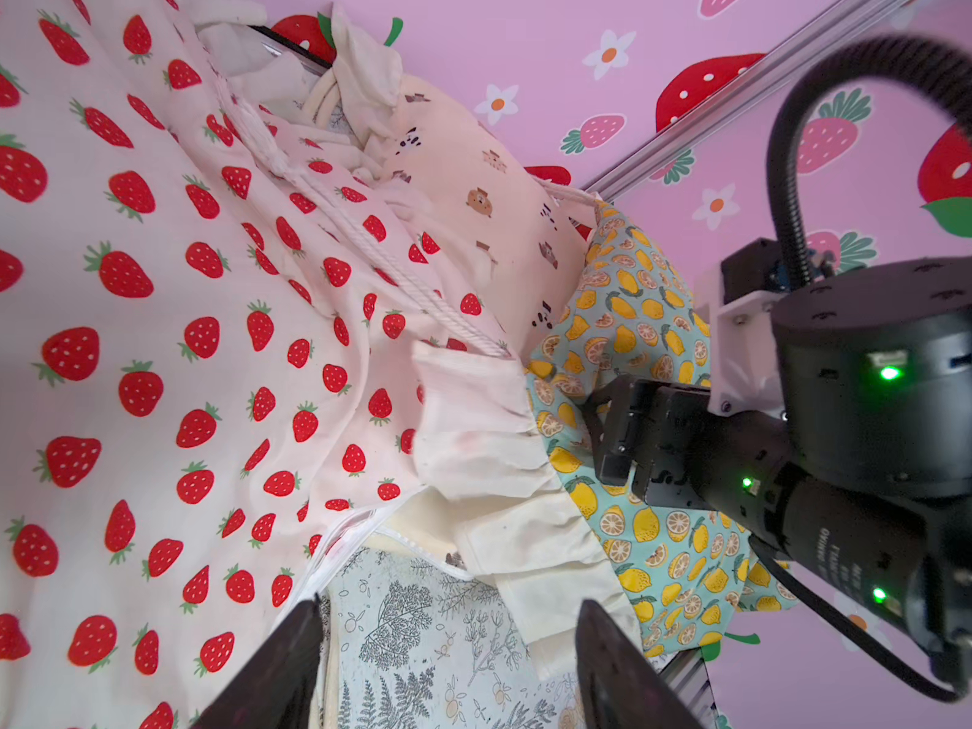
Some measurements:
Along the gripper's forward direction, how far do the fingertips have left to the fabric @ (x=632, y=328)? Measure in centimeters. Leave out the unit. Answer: 23.1
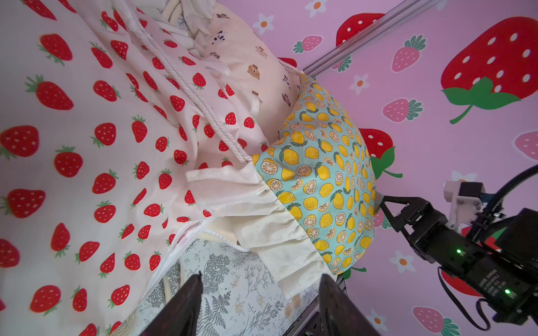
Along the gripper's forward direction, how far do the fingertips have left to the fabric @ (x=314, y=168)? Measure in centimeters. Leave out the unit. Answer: 16.1
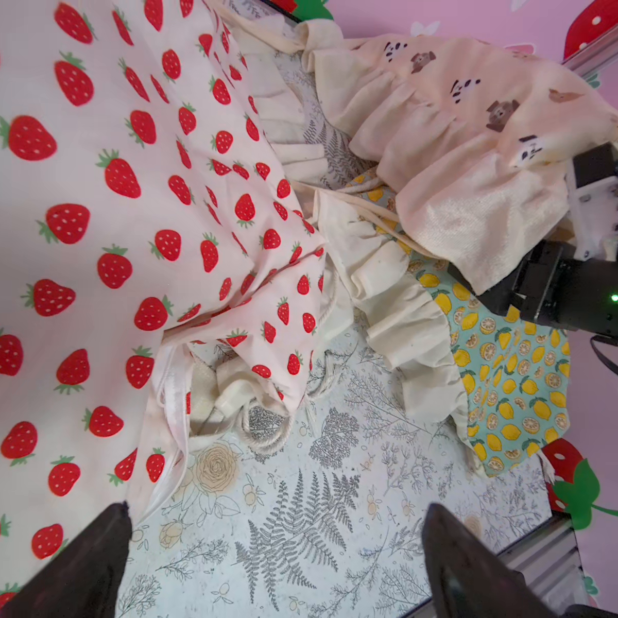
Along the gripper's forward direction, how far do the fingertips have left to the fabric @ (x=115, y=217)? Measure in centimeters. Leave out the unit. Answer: 10.7
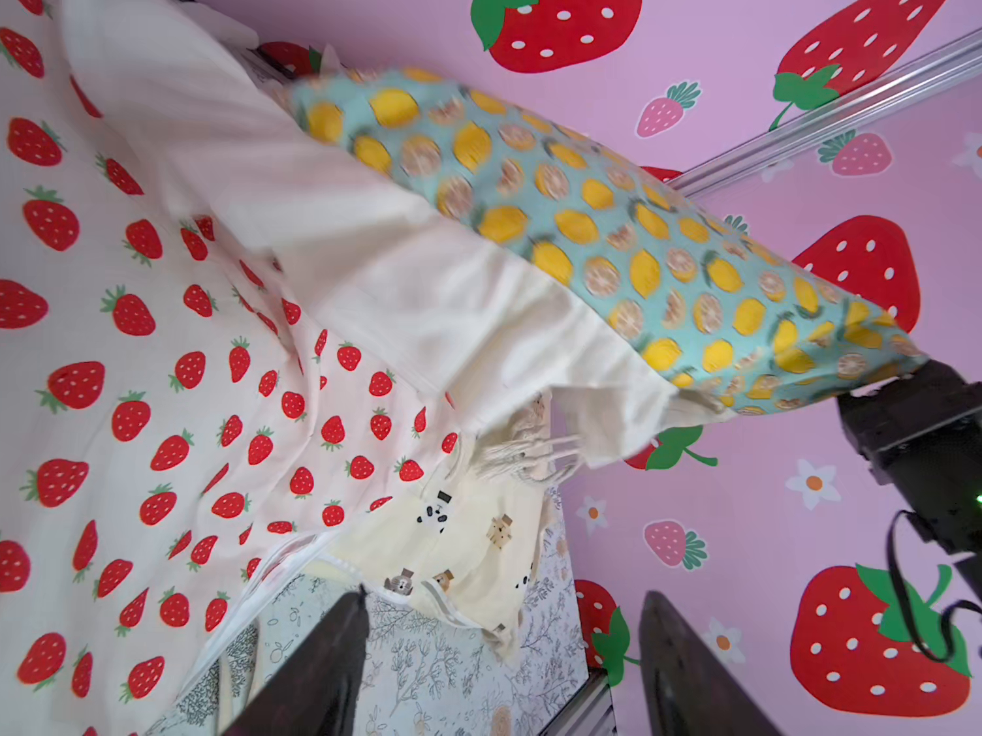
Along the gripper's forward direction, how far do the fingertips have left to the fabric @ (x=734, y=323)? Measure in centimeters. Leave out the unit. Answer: 17.5
